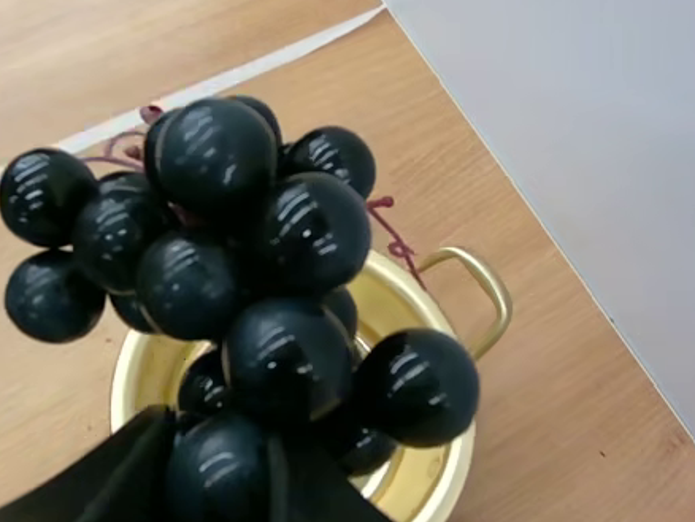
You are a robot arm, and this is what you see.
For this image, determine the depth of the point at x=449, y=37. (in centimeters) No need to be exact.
41 centimeters
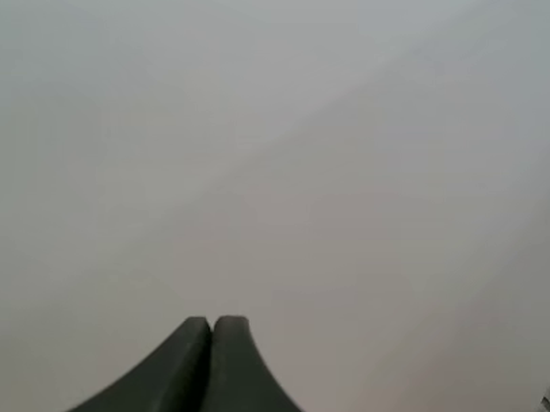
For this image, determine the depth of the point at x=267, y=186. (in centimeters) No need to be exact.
40 centimeters
